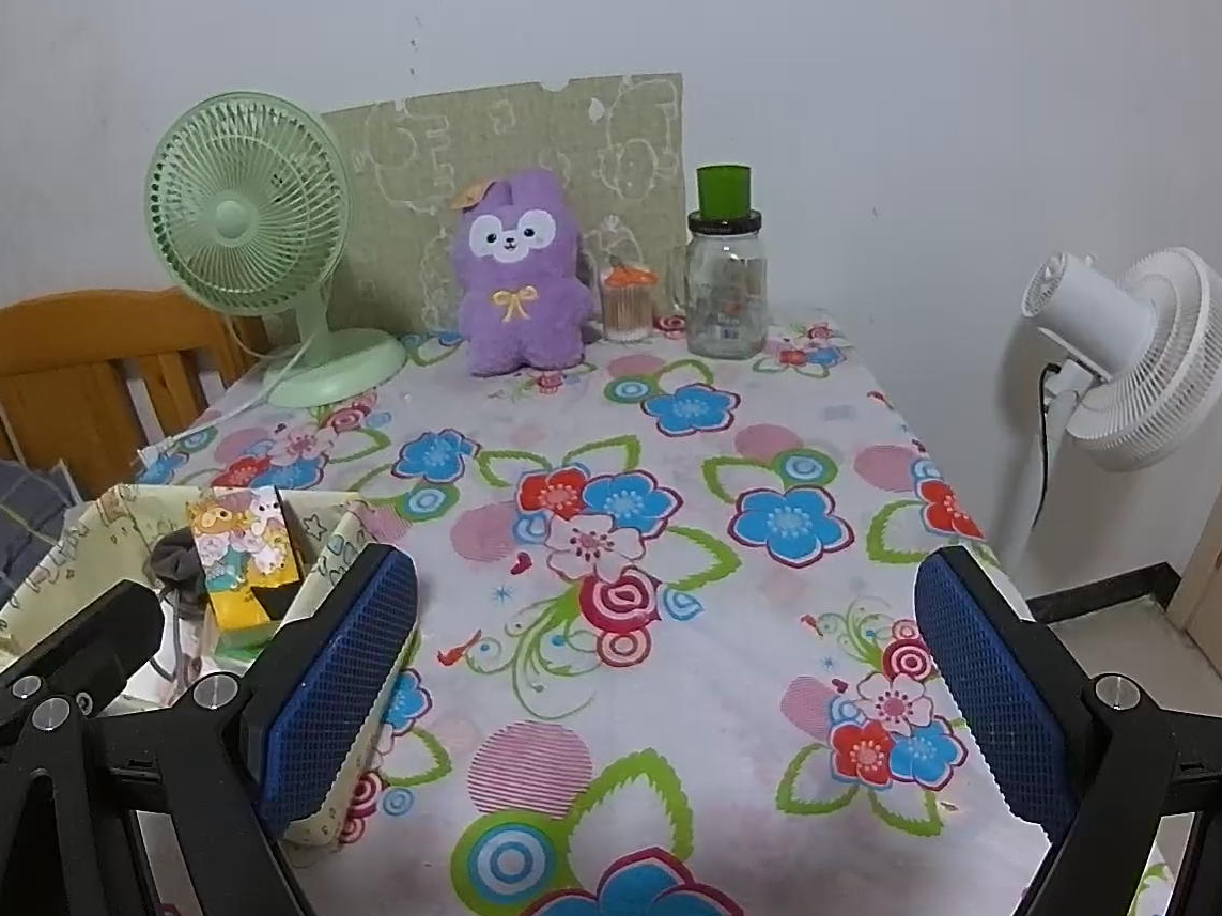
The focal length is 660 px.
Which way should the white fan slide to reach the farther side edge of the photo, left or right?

Left.

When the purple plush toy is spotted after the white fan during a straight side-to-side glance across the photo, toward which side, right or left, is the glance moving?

Left.

